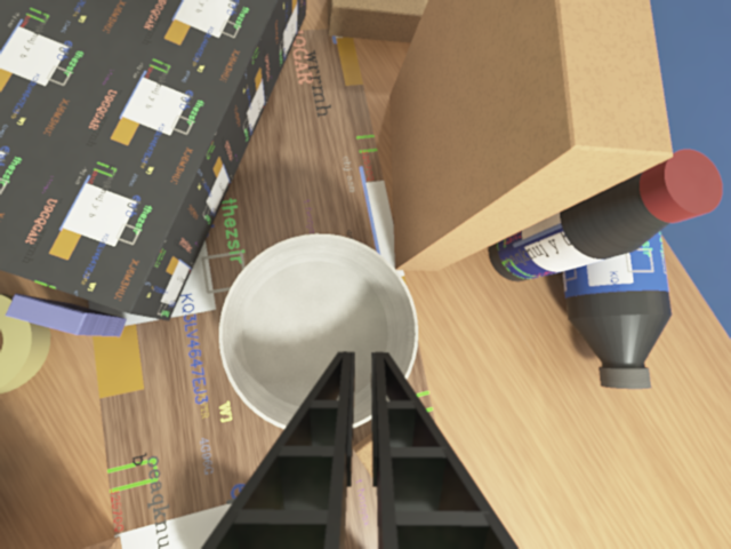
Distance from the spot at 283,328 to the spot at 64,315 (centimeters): 12.0
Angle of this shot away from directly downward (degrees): 14
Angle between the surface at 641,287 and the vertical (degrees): 77
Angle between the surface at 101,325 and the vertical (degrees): 0
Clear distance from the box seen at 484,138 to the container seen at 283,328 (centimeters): 1.5
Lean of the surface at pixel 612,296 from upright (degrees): 46
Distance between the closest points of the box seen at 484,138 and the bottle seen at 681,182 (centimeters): 4.2
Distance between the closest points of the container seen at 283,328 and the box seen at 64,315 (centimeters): 6.5
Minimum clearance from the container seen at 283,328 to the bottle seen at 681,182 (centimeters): 8.6
